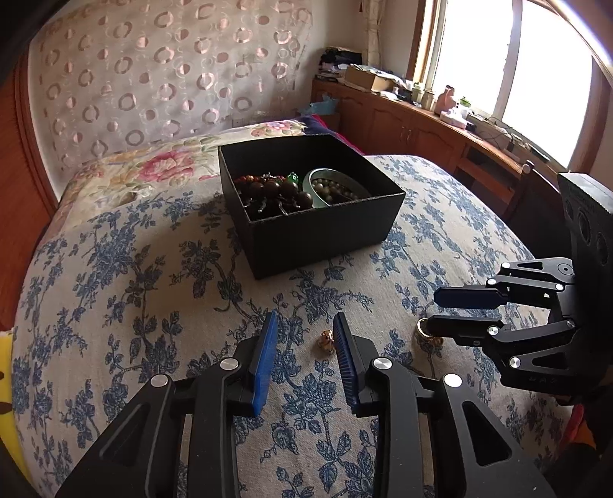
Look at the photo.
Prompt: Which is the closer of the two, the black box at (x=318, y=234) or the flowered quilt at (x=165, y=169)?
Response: the black box

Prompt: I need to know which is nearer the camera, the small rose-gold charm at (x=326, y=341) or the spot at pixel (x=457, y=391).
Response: the spot at pixel (x=457, y=391)

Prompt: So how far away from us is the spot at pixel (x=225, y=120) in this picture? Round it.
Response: 1.66 meters

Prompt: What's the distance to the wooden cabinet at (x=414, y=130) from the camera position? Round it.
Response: 1.17 meters

